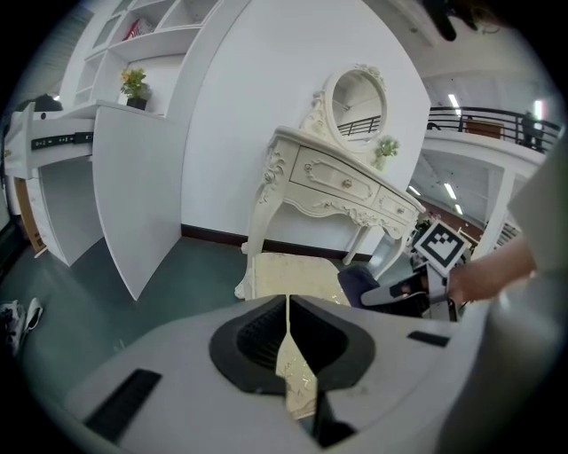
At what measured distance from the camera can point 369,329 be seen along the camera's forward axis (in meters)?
0.051

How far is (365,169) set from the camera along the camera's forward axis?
44.2cm

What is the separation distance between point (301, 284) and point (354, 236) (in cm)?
112.9

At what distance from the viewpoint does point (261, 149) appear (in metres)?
0.740

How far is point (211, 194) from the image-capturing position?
2.641 ft

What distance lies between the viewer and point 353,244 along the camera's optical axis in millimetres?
1151

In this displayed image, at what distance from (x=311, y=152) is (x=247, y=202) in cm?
59.8

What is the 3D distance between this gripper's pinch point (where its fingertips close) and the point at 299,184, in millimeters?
391

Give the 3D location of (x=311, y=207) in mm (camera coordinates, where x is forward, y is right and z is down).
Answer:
(473, 93, -74)

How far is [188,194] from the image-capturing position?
30.22 inches

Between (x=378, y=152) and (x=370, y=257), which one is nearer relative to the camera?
(x=378, y=152)

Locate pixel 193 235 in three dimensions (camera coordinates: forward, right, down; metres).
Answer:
(0.889, -0.694, 0.061)

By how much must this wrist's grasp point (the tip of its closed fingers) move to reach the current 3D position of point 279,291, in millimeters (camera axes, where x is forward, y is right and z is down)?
(143, -20, 75)

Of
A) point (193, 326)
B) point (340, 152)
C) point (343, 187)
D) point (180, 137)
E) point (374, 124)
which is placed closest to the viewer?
point (193, 326)

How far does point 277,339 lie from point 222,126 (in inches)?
37.34

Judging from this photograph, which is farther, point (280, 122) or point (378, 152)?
point (378, 152)

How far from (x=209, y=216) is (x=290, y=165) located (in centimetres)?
72.4

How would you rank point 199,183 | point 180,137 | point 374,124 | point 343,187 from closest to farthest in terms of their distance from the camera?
1. point 343,187
2. point 180,137
3. point 199,183
4. point 374,124

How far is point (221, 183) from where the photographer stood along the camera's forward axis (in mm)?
788

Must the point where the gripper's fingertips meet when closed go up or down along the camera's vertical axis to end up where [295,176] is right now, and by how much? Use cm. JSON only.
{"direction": "up", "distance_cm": 22.5}

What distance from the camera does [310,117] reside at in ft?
2.144

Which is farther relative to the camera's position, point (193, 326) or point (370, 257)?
point (370, 257)

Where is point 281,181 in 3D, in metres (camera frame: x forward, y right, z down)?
(0.432, -0.011, -0.154)

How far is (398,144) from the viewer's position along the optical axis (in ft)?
2.220

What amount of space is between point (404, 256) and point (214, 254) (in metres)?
3.140

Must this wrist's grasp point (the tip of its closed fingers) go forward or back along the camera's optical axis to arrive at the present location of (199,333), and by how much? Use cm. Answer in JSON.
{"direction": "back", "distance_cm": 6.1}

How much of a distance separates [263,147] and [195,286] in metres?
0.880
